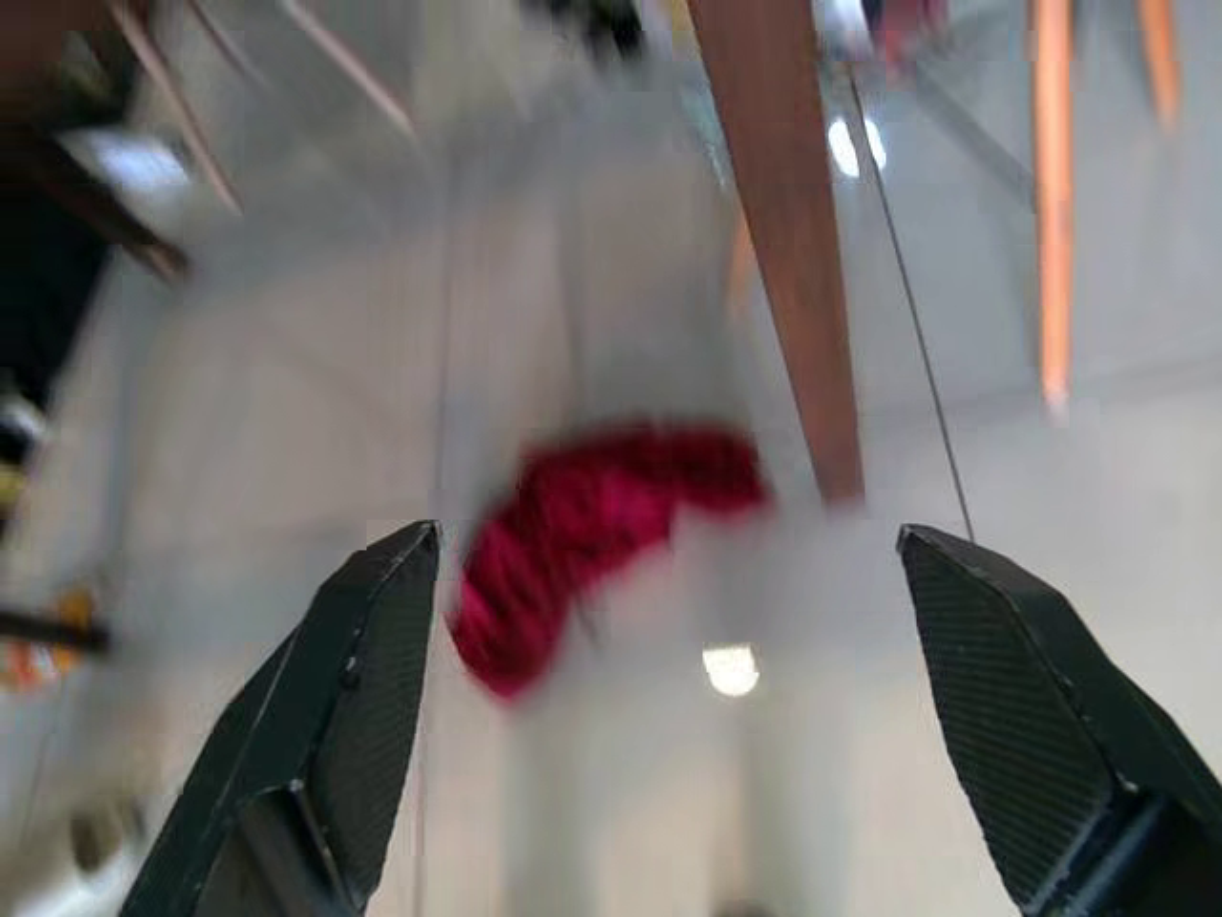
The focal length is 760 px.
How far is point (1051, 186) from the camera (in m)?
0.570
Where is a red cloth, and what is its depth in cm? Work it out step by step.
Location: (600, 497)
Opposite edges: (451, 631), (714, 428)
Size in pixels = √((714 - 451)² + (631 - 428)²) = 332 px
Physical size ≈ 36.9 cm
Distance from the camera = focal length · physical size / size in pixels = 760 · 36.9 / 332 = 84.5 cm
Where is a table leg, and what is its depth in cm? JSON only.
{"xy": [757, 42], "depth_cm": 23.5}
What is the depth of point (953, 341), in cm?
80.5
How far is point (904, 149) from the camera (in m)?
0.916
